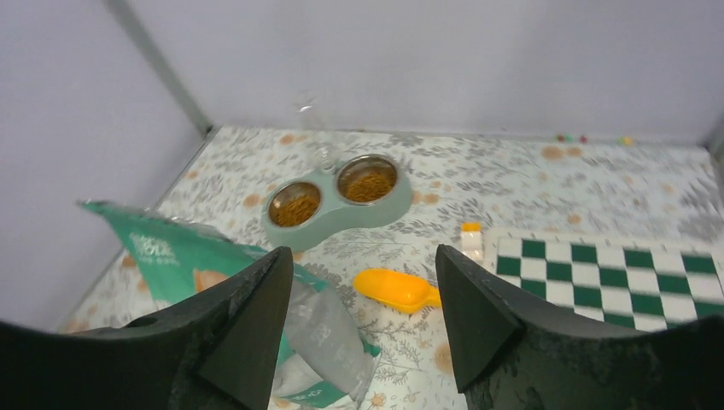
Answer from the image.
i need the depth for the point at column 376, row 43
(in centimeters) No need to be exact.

approx. 72 cm

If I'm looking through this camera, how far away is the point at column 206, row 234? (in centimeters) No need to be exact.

approx. 31 cm

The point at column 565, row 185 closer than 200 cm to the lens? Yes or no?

yes

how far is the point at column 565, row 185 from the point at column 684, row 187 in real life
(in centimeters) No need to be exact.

approx. 18 cm

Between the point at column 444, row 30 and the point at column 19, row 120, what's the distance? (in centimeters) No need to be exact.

approx. 81 cm

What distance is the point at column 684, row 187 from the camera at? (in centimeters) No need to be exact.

approx. 62 cm

